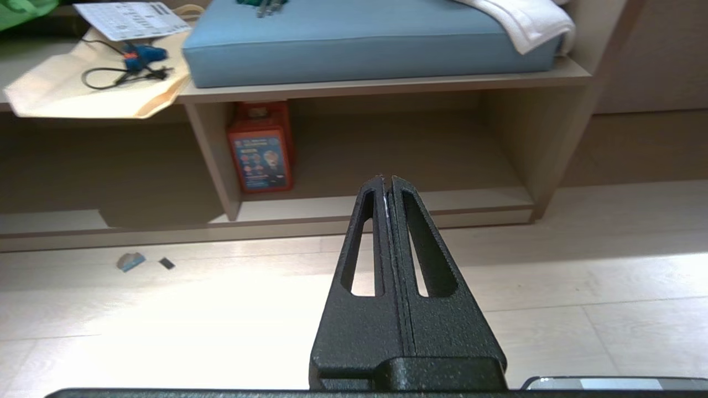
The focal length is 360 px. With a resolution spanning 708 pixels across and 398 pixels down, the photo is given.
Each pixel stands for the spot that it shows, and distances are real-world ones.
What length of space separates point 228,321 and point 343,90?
558 mm

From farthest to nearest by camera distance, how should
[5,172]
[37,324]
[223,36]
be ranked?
[5,172] → [37,324] → [223,36]

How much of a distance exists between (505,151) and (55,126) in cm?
150.2

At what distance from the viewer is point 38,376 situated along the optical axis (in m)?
0.715

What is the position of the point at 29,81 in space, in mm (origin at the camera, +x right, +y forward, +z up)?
(-614, 666, 226)

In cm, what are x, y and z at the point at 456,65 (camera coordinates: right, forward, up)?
(19.2, 69.3, 26.4)

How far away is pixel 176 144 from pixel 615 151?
1464mm

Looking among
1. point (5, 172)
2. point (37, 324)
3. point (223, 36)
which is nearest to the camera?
point (223, 36)

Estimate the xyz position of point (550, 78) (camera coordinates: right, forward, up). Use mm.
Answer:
(381, 706, 245)

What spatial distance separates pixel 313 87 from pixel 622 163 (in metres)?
1.068

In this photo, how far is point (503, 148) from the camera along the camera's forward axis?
43.36 inches

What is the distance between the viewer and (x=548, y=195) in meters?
0.918

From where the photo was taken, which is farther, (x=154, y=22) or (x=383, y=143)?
(x=383, y=143)

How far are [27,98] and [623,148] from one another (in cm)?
161.4

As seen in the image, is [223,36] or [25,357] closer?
[223,36]

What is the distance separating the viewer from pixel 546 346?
0.750 metres

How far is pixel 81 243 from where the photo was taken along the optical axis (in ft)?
3.044

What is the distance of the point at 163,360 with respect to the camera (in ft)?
2.411

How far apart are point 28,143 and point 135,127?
0.333 meters

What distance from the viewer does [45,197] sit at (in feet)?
3.239

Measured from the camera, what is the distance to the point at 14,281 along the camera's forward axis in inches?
34.46

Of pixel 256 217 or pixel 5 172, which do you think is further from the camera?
pixel 5 172

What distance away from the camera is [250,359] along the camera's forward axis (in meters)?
0.737
